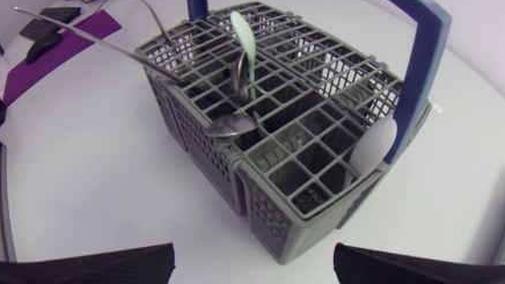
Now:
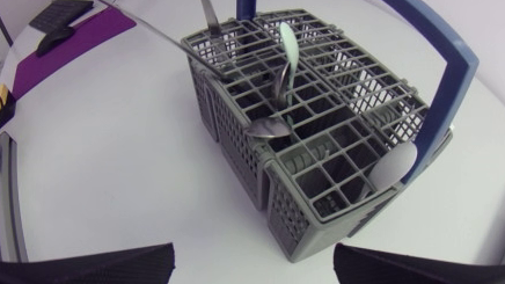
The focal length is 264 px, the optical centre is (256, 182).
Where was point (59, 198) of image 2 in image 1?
[45, 199]
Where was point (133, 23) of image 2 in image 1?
[119, 26]
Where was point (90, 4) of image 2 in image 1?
[78, 10]
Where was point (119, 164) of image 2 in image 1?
[102, 161]
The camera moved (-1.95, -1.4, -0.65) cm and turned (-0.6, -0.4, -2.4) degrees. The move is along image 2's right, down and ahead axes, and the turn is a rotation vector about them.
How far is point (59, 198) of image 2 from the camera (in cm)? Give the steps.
In image 1: (45, 199)
Lens distortion: too large to triangulate
Depth ≈ 27.0 cm
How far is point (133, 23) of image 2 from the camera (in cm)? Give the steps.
In image 1: (119, 26)
Lens distortion: too large to triangulate
Depth ≈ 47.7 cm
